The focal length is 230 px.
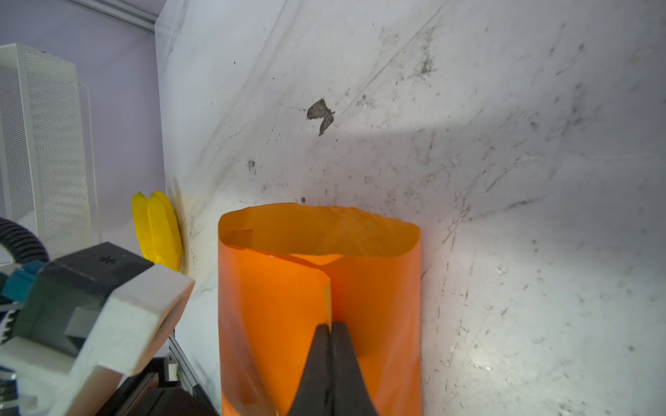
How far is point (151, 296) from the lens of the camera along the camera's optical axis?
0.093m

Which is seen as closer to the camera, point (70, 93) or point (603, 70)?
point (603, 70)

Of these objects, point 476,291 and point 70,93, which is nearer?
point 476,291

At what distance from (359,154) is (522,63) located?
98mm

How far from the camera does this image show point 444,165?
13.6 cm

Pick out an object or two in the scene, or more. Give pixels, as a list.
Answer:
- paper (274,306)

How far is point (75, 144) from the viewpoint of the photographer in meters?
0.397

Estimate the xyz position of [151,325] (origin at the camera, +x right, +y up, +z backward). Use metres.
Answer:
(-0.069, -0.045, -0.091)

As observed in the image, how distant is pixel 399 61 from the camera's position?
14.9 centimetres

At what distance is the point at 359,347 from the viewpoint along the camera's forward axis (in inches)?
3.86

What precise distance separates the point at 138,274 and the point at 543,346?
7.33 inches

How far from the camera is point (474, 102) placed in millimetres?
123

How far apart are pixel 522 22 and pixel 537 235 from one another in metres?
0.094

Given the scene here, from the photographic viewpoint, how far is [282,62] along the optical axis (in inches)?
8.98

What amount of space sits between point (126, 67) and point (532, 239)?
75.0cm

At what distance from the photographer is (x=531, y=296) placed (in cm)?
11.3

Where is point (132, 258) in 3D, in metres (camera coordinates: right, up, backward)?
(-0.089, -0.024, -0.106)
